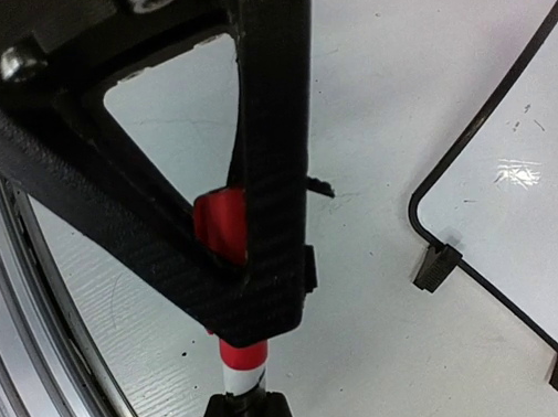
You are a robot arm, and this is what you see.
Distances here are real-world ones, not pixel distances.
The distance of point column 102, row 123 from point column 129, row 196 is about 2 cm.
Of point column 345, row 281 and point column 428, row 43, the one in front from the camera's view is point column 345, row 281.
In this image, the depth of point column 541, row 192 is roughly 18 cm.
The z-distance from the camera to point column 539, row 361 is 24 cm.
